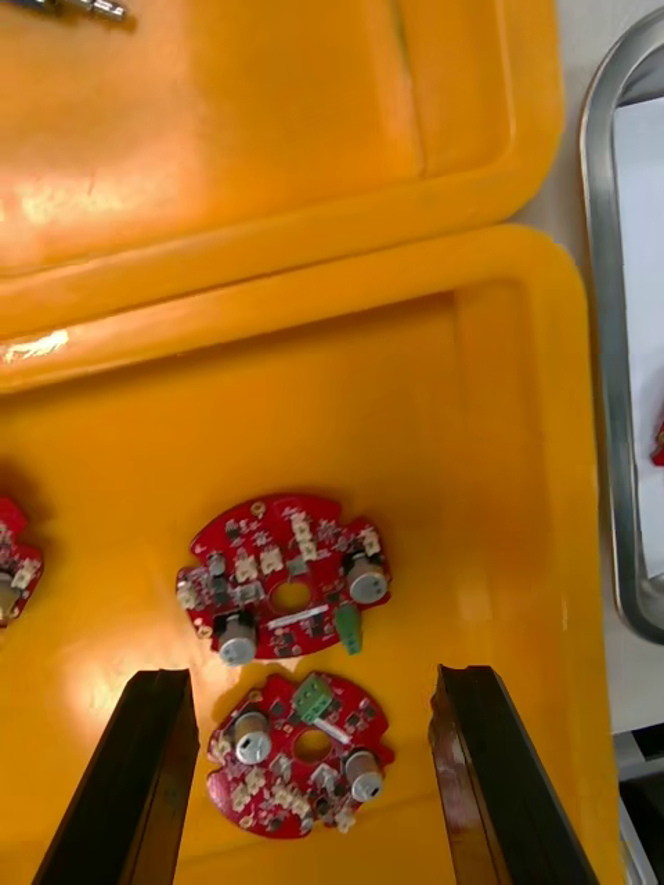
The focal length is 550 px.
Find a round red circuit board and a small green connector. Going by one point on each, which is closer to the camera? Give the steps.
Round red circuit board: at (20, 570), depth ≈ 22.2 cm
Small green connector: at (314, 696), depth ≈ 25.8 cm
Comparison: 22.2 < 25.8
Answer: round red circuit board
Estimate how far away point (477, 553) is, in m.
0.256
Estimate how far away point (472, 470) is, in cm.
24.2
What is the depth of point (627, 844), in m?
0.500
